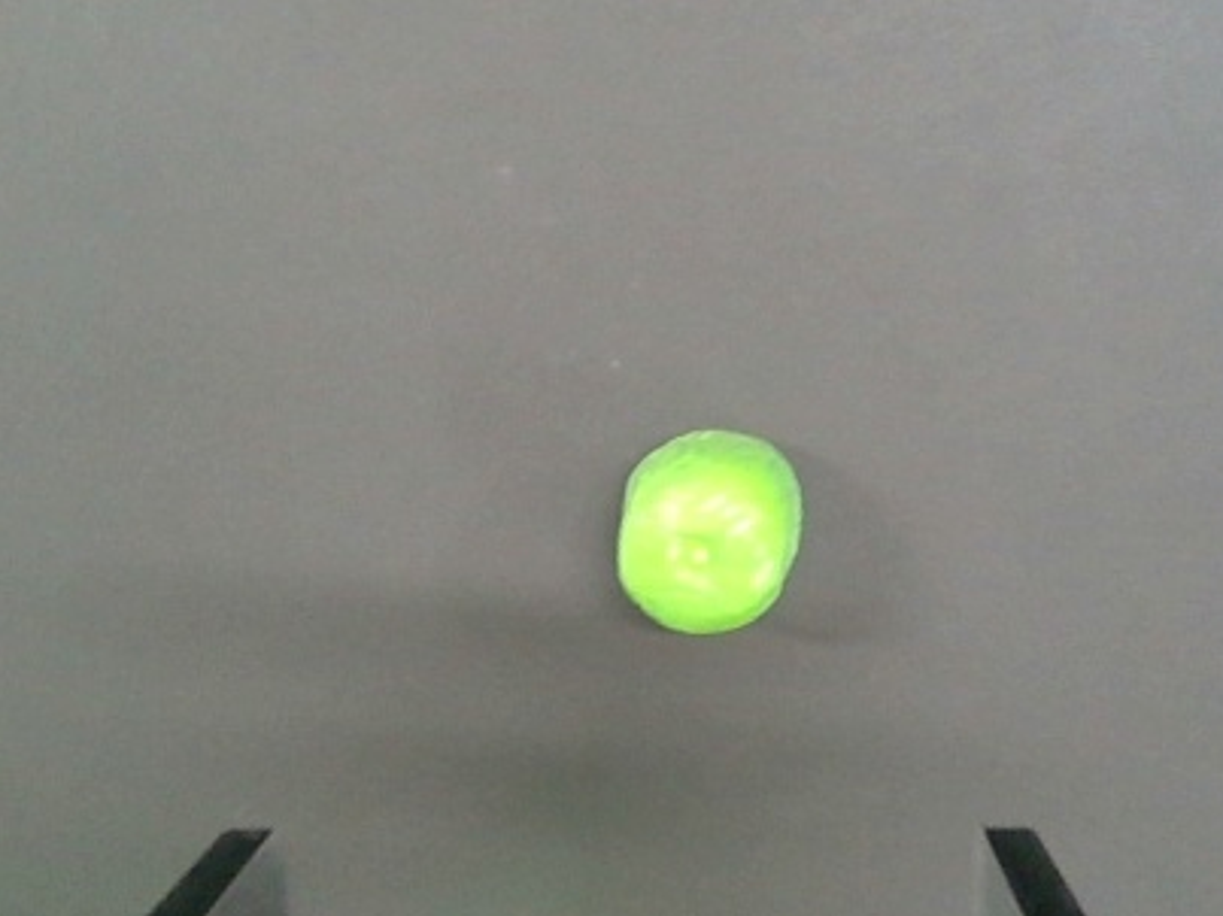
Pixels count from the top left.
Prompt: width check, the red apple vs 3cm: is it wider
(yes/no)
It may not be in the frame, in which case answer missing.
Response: missing

